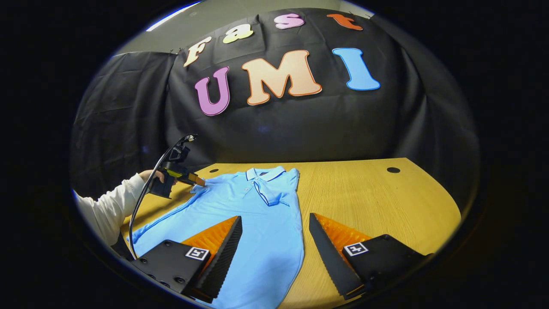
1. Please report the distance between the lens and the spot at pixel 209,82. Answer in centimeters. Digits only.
64.9
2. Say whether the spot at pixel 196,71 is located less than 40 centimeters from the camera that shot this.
No.
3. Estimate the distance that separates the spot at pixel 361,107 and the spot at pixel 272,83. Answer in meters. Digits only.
0.428
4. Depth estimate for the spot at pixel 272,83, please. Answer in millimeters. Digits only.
564
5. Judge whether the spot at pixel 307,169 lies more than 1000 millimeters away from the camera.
No.
